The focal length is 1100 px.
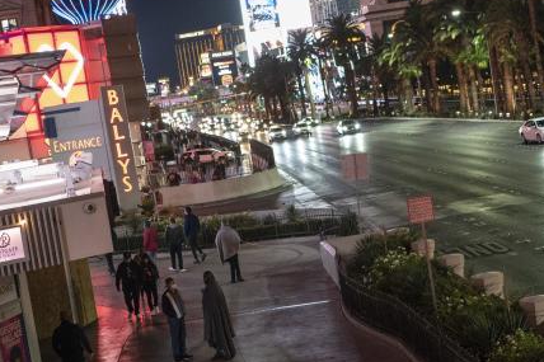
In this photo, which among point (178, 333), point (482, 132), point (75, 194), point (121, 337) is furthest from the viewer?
point (482, 132)

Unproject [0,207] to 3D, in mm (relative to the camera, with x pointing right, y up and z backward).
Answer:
(-3759, -375, -15321)

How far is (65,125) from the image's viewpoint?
37270mm

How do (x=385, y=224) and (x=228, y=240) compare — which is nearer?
(x=228, y=240)

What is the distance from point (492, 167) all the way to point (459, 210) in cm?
1375

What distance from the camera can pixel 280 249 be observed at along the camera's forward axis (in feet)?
116

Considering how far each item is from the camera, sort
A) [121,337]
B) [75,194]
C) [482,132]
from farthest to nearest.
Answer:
[482,132] → [121,337] → [75,194]

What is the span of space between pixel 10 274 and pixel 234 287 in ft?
43.0

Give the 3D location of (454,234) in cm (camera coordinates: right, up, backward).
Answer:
(535, -157, -3197)

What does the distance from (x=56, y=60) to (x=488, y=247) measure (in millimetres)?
13756

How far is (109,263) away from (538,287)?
49.5 feet

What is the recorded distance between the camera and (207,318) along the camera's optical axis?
66.0 feet

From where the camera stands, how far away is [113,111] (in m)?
40.7

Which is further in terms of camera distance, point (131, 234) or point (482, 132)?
point (482, 132)

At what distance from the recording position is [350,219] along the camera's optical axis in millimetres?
35075

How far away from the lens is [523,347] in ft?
43.7

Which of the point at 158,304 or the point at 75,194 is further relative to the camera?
the point at 158,304

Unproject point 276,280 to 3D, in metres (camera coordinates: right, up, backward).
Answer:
(0.12, -2.64, -29.07)

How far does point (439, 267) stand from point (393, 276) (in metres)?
0.89

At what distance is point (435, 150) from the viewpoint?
65.7 m

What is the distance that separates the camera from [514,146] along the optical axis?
60.1 m

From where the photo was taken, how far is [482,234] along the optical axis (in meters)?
31.1

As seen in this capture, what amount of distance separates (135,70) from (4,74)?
22.8m
